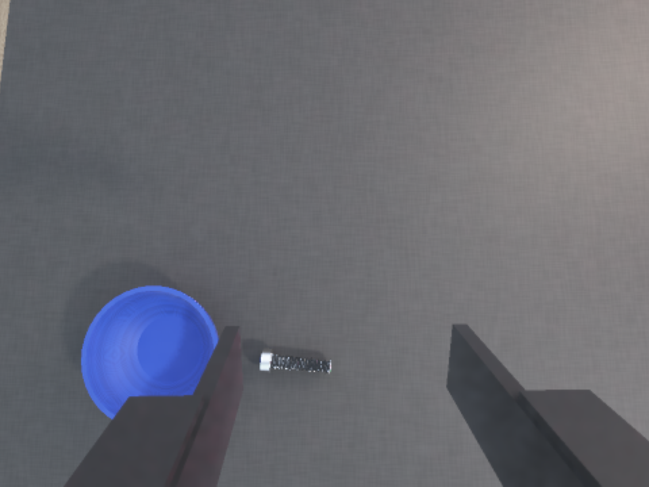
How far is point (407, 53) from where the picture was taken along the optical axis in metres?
0.29

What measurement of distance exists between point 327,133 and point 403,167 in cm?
6.3

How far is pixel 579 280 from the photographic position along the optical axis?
26.9 centimetres

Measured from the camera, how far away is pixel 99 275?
27.5 centimetres

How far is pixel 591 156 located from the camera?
28.0cm

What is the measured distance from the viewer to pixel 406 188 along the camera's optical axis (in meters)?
0.28

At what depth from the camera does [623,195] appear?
276mm

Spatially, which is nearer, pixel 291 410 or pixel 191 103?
pixel 291 410

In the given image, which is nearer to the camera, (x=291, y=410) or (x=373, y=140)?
(x=291, y=410)

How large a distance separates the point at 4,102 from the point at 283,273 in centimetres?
26.1

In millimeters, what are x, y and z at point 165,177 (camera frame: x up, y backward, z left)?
(50, -283, 122)

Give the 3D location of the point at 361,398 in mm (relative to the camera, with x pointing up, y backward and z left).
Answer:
(-108, -262, -25)

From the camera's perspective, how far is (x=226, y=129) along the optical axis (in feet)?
0.94

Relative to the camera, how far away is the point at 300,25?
0.30 m

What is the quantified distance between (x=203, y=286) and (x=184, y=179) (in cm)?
8.3

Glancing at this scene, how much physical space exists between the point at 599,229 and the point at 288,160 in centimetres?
23.3
